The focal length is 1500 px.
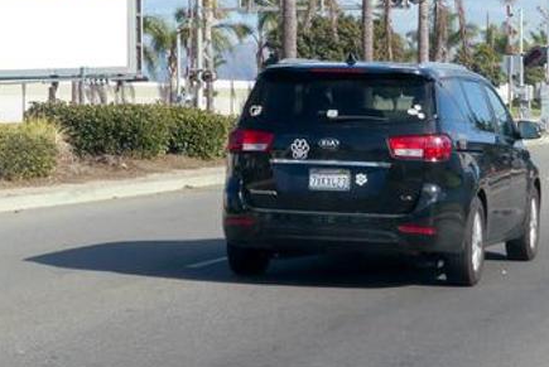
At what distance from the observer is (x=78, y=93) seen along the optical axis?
46.0m

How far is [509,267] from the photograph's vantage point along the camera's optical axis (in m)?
14.6

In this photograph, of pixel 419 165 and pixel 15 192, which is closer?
pixel 419 165

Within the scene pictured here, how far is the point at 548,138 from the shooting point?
51867 mm

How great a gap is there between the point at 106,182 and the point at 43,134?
161cm

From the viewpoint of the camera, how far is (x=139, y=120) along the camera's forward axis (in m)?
29.1

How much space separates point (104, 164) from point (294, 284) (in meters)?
15.5

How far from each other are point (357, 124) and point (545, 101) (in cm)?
4477

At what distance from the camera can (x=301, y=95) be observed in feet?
41.4

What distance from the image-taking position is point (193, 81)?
198ft

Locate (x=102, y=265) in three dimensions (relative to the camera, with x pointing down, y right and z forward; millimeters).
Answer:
(791, -1656, 14526)

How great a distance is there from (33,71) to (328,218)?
94.8 ft

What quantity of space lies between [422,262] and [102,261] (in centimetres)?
315

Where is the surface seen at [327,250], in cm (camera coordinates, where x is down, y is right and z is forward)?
(56, 44, 1253)

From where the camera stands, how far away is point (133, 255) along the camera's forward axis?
15389mm

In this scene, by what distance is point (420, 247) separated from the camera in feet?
40.1

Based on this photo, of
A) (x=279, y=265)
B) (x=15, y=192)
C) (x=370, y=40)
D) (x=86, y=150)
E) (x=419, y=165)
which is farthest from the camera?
(x=370, y=40)

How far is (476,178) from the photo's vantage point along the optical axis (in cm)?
1274

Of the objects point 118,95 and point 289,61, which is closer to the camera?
point 289,61

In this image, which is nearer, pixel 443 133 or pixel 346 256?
pixel 443 133

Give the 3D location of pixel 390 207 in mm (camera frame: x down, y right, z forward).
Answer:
(195, 944, 12190)

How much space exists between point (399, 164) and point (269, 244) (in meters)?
1.30

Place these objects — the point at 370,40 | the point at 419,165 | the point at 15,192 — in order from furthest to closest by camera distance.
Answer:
the point at 370,40 → the point at 15,192 → the point at 419,165
